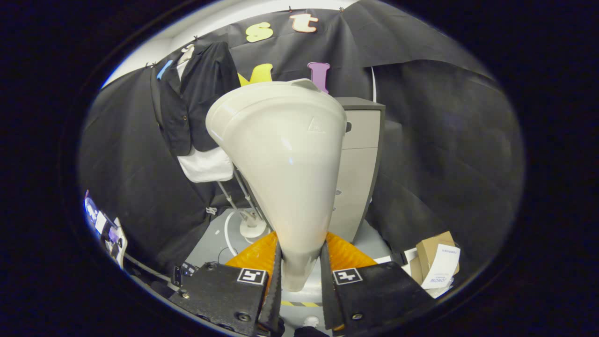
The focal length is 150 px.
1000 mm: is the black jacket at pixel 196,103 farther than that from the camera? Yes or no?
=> No
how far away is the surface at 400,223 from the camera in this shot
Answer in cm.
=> ~81.1 cm
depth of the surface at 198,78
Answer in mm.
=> ~405 mm
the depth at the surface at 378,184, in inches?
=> ~41.4 in
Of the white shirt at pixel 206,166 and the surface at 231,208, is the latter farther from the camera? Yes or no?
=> Yes
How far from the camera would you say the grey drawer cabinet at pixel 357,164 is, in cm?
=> ~54.9 cm
